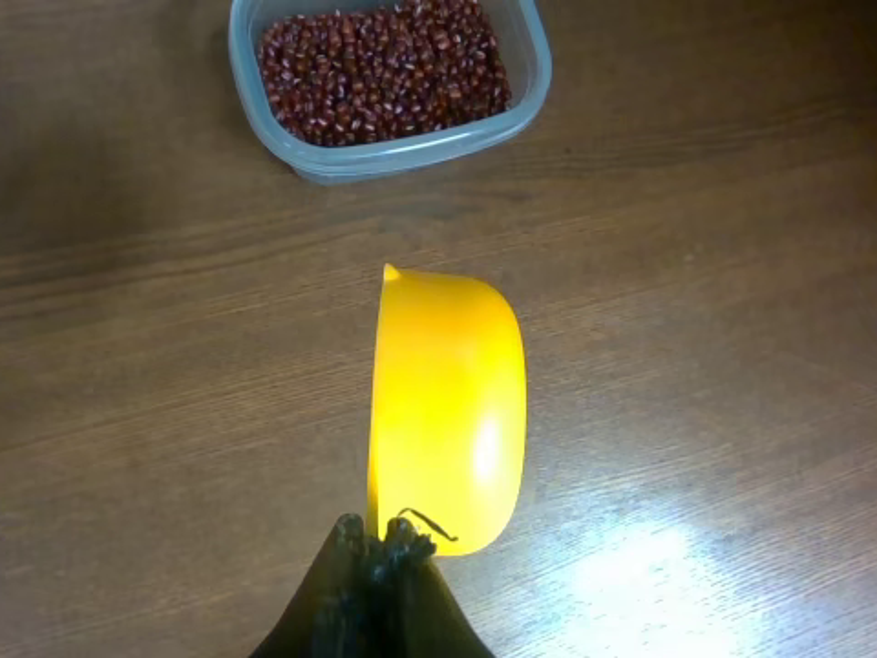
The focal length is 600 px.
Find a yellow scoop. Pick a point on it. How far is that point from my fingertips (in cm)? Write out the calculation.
Where the fingertips would meet: at (379, 546), depth ≈ 9.5 cm
Yellow scoop: at (448, 426), depth ≈ 9.4 cm
Ahead = object depth - fingertip depth = 9.4 - 9.5 = -0.1 cm
Right of the fingertips ≈ 1.1 cm
Down from the fingertips ≈ -1.9 cm
Straight-line distance = √(ahead² + right² + down²) = √((-0.1)² + 1.1² + (-1.9)²) = 2.2 cm
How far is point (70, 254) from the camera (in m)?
0.33
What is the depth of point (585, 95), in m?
0.40
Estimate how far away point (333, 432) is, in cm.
33.9
